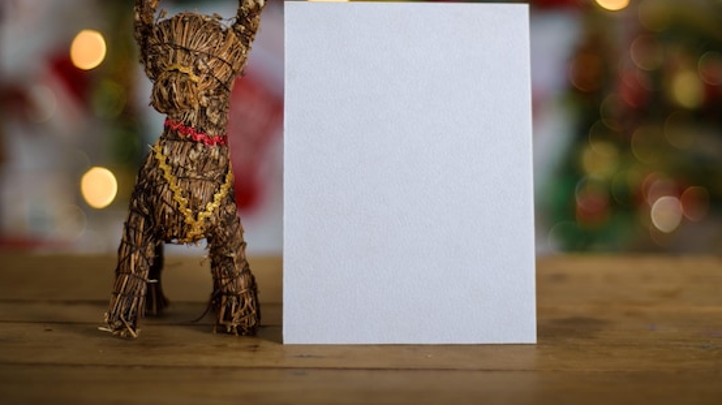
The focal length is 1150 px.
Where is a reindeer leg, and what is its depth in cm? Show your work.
Position in the image: (132, 275)
Edge pixels: (123, 336), (137, 201)
Size in pixels = √((137 − 123)² + (336 − 201)²) = 136 px
Actual size ≈ 6.7 cm
Depth = focal length × actual size / size in pixels = 1150 × 6.7 / 136 = 56.7 cm
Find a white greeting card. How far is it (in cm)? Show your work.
Position in the image: (408, 173)
Edge pixels: (405, 4), (411, 343)
Size in pixels = √((411 − 405)² + (343 − 4)²) = 339 px
Actual size ≈ 17.0 cm
Depth = focal length × actual size / size in pixels = 1150 × 17.0 / 339 = 57.7 cm
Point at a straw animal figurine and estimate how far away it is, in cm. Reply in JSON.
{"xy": [190, 142], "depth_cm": 57.3}
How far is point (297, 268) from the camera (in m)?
0.570
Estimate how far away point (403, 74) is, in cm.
58.5
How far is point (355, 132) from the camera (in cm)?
58.0
